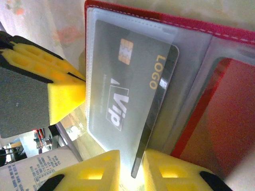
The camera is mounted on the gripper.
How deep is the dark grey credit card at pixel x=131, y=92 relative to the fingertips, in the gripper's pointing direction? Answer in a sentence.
The remaining forward travel before the fingers are even with the dark grey credit card at pixel x=131, y=92 is 0.7 cm.
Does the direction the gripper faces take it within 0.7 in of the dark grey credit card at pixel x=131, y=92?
no
